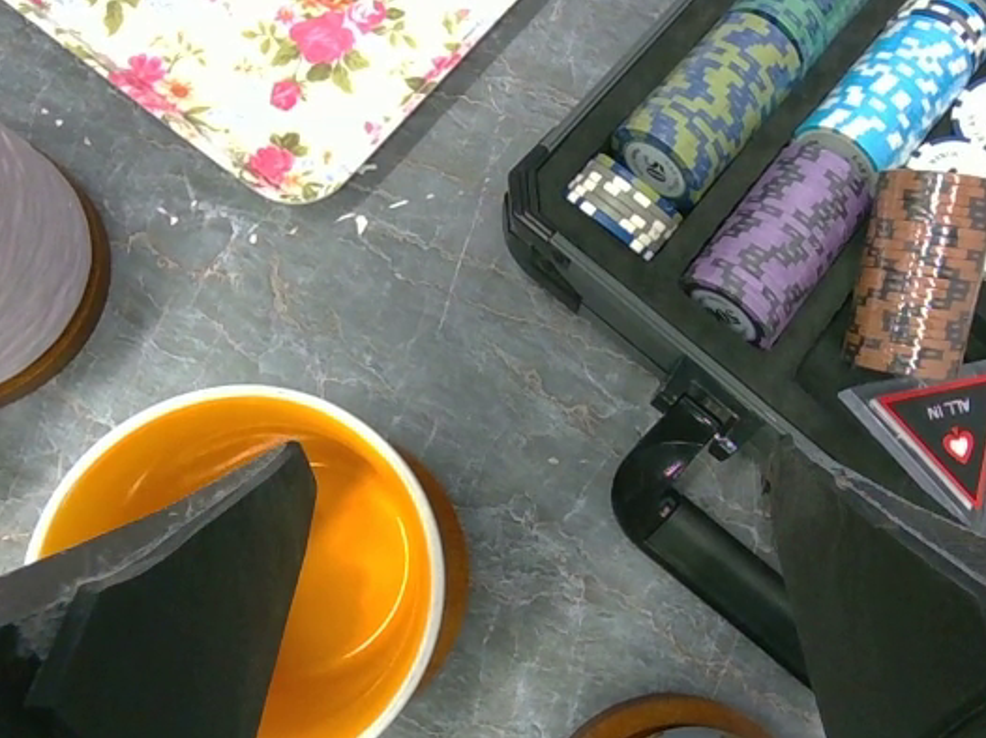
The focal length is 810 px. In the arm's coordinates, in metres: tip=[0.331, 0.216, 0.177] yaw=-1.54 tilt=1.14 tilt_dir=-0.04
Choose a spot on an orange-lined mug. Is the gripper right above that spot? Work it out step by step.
Orange-lined mug: at (372, 583)
Spot straight below the gripper: (476, 518)
Error right in the picture ~ -0.037 m
Error up in the picture ~ -0.025 m
Picture right, in the arm's axes = (cos(yaw), sin(yaw)) = (cos(-1.54), sin(-1.54)) = (0.031, -1.000)
Picture up, in the arm's axes = (-sin(yaw), cos(yaw)) = (1.000, 0.031)
Move = error right * picture right + error up * picture up = -0.037 * (0.031, -1.000) + (-0.025) * (1.000, 0.031) = (-0.026, 0.036) m
Target = tip + move = (0.331, 0.216) + (-0.026, 0.036) = (0.305, 0.252) m
Length of the move = sqrt((-0.026)**2 + 0.036**2) = 0.044 m
Lined up (within 0.02 m)? 0.044 >= 0.02, so no
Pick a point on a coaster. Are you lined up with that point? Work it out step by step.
Coaster: at (647, 714)
Spot straight below the gripper: (476, 518)
Error right in the picture ~ 0.063 m
Error up in the picture ~ -0.071 m
Picture right, in the arm's axes = (cos(yaw), sin(yaw)) = (cos(-1.54), sin(-1.54)) = (0.031, -1.000)
Picture up, in the arm's axes = (-sin(yaw), cos(yaw)) = (1.000, 0.031)
Move = error right * picture right + error up * picture up = 0.063 * (0.031, -1.000) + (-0.071) * (1.000, 0.031) = (-0.069, -0.065) m
Target = tip + move = (0.331, 0.216) + (-0.069, -0.065) = (0.262, 0.151) m
Length of the move = sqrt((-0.069)**2 + (-0.065)**2) = 0.095 m
Lined up (within 0.02 m)? 0.095 >= 0.02, so no
